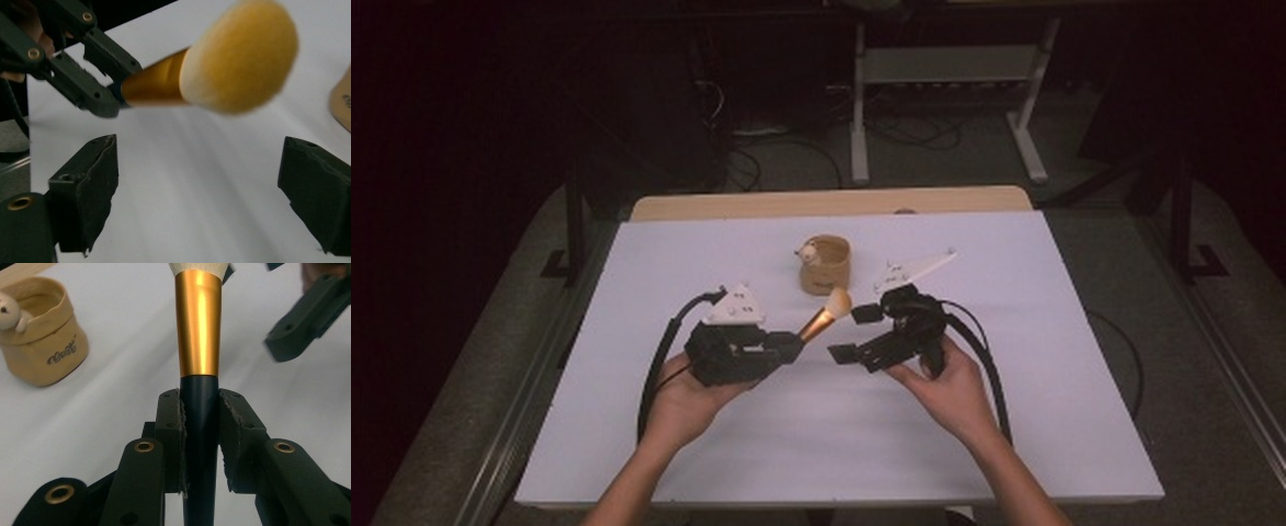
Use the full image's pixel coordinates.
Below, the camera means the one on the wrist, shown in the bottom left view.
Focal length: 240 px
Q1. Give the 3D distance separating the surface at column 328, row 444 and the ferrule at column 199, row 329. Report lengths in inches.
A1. 8.4 inches.

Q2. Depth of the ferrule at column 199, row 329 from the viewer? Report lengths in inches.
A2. 3.5 inches.

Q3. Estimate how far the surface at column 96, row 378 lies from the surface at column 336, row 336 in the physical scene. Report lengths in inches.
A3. 12.3 inches.

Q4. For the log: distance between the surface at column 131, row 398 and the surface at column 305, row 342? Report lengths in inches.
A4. 7.1 inches.

